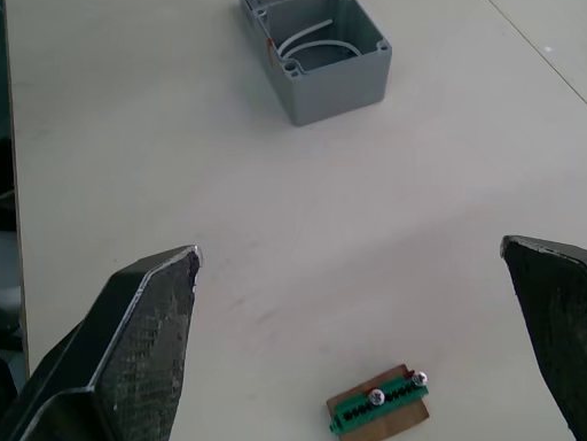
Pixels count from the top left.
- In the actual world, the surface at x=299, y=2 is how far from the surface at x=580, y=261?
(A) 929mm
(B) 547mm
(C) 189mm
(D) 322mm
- D
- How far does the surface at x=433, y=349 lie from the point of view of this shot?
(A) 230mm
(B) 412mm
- A
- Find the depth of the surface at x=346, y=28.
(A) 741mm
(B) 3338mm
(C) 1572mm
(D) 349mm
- D
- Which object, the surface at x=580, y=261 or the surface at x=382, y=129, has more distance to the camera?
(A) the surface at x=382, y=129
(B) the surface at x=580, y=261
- A
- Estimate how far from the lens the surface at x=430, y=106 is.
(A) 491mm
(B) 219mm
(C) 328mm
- C
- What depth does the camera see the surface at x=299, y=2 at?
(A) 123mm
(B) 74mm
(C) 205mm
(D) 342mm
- D
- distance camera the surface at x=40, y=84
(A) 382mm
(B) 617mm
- A
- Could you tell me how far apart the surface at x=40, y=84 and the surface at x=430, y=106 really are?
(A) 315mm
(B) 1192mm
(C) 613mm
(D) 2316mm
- A
